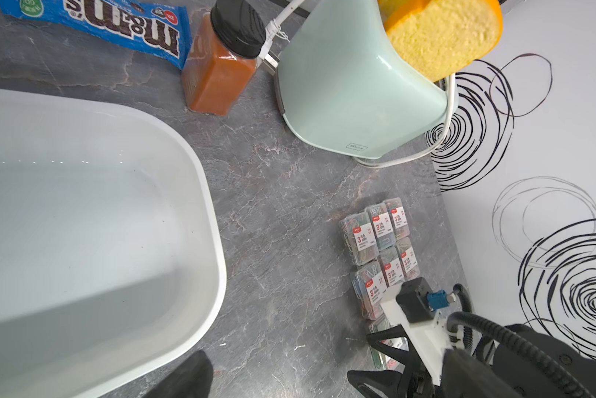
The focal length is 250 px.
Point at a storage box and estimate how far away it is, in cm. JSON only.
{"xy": [217, 245], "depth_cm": 19.1}
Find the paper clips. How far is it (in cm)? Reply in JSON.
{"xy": [382, 226], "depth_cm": 41.0}
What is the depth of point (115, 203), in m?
0.205
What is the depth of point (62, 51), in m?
0.204
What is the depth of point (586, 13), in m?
0.486
